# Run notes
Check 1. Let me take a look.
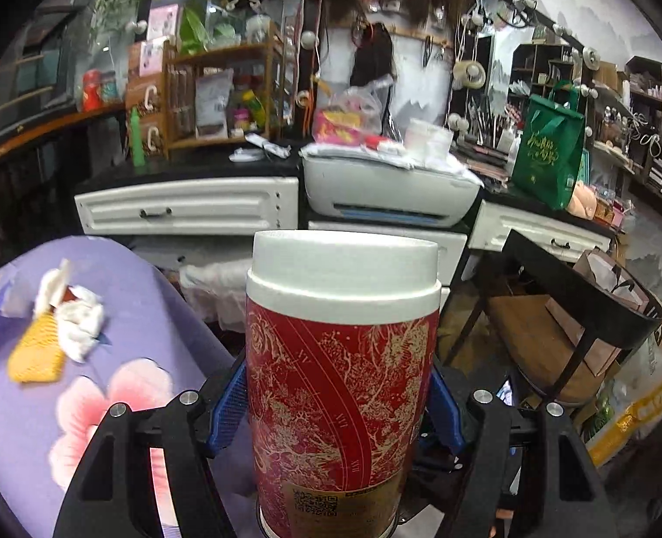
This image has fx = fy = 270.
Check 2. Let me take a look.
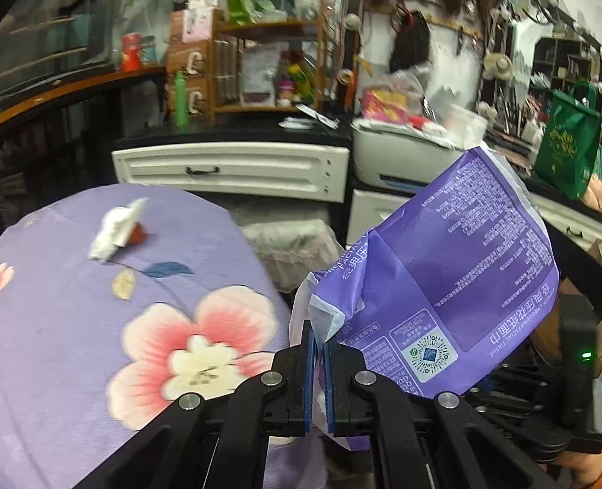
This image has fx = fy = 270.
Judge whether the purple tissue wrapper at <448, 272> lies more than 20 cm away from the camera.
no

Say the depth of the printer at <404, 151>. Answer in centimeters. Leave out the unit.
54.4

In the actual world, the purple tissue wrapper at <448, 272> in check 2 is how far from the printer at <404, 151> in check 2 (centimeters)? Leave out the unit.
51.5

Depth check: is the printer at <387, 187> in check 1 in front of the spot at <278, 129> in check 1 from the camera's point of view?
yes

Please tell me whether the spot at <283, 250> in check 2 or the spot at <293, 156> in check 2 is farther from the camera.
spot at <283, 250> in check 2

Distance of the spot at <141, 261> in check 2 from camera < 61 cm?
yes

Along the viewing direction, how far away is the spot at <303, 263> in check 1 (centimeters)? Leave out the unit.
6.2

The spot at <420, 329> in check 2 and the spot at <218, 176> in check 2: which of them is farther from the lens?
spot at <218, 176> in check 2

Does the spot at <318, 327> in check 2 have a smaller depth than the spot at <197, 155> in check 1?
yes

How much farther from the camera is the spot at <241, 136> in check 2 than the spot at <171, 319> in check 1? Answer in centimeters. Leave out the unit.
41.0

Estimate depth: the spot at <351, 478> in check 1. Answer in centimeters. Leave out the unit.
6.6

